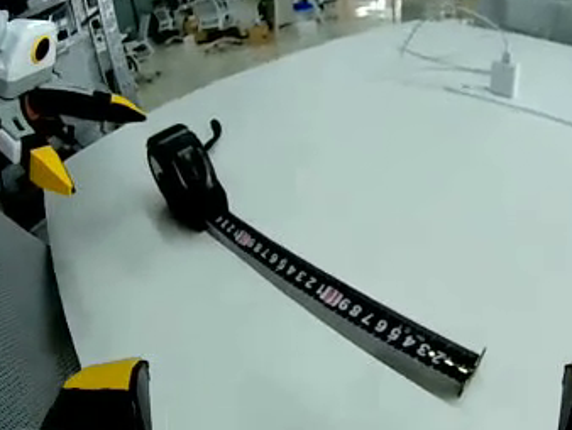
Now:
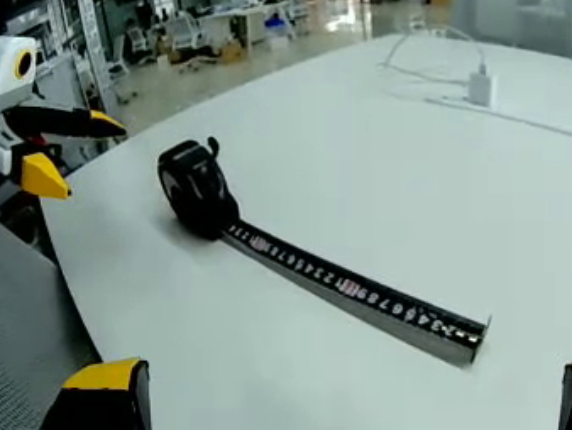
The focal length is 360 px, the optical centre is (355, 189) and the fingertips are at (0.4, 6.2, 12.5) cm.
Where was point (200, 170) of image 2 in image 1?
[184, 156]
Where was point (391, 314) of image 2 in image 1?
[373, 331]
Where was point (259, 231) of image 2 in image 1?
[245, 224]
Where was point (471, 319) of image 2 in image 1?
[463, 346]
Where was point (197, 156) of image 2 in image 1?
[182, 141]
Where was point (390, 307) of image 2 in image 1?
[373, 323]
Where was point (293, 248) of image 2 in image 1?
[277, 246]
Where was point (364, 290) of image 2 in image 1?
[347, 300]
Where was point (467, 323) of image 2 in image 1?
[459, 351]
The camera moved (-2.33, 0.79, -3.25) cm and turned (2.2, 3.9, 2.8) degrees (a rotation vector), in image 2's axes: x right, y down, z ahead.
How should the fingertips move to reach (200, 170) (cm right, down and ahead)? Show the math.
Match in image 1: (184, 156)
Lens distortion: large, but it mostly cancels out here
With the camera's turn undone = (184, 156) rotated by (-2.2, -3.9, -2.8) degrees = (152, 178)
Shift in x = 152 - 200 = -48 px
Pixels from centre = 152 - 355 = -203 px
Depth = (focal length × move right - pixels from centre × move ahead) / shift = (360 × (-2.33) - (-203) × (-3.25)) / (-48) = (-838.8 - 659.75) / (-48) = -1498.55 / (-48) = 31.2 cm
Right of the camera ≈ -14.4 cm
Down from the camera ≈ -1.8 cm
From the fingertips = (right, down, depth) - fingertips = (-14.4, -1.8, 31.2) - (0.4, 6.2, 12.5) = (-14.8, -8.0, 18.7) cm
Between the fingers? no
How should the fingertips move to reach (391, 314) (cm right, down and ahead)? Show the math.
Match in image 1: (373, 331)
Lens distortion: small
With the camera's turn undone = (373, 331) rotated by (-2.2, -3.9, -2.8) degrees = (356, 346)
Shift in x = 356 - 391 = -35 px
Pixels from centre = 356 - 355 = 1 px
Depth = (focal length × move right - pixels from centre × move ahead) / shift = (360 × (-2.33) - 1 × (-3.25)) / (-35) = (-838.8 - (-3.25)) / (-35) = -835.55 / (-35) = 23.9 cm
Right of the camera ≈ 2.5 cm
Down from the camera ≈ 8.6 cm
From the fingertips = (right, down, depth) - fingertips = (2.5, 8.6, 23.9) - (0.4, 6.2, 12.5) = (2.1, 2.4, 11.4) cm
Between the fingers? no
